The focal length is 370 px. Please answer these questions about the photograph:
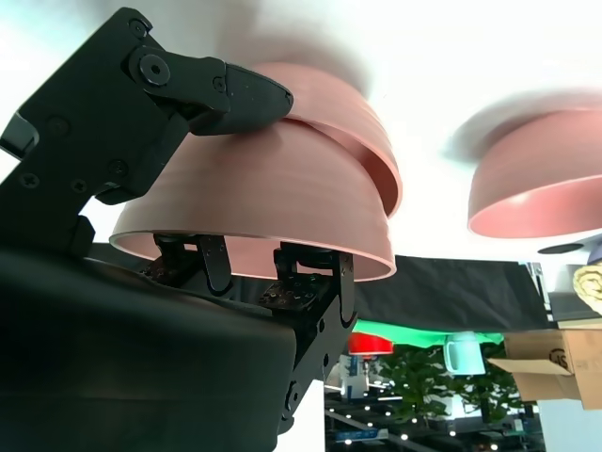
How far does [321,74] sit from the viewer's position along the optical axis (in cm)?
16.3

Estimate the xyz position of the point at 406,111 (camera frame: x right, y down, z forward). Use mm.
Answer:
(66, -75, 237)

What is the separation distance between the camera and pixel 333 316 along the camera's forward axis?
0.124 m

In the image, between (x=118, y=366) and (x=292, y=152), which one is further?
(x=292, y=152)

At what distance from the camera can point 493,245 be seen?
1.673 ft

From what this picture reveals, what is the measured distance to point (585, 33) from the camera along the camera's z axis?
0.582ft

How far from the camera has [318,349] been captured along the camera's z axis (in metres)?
0.114

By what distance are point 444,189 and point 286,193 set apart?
28.2 centimetres

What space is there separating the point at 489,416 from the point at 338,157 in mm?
4038

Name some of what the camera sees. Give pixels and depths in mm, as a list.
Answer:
- lone bowl (536, 188): 198 mm

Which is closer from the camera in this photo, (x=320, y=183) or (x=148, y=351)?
(x=148, y=351)

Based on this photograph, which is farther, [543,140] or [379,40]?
[543,140]

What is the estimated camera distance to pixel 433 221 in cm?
44.1

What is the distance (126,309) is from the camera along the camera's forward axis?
63mm

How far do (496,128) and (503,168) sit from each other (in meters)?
0.049

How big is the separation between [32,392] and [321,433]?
6.639ft

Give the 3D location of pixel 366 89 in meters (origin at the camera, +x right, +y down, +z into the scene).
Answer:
(0.036, -0.081, 0.215)

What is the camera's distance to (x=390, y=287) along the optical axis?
761mm
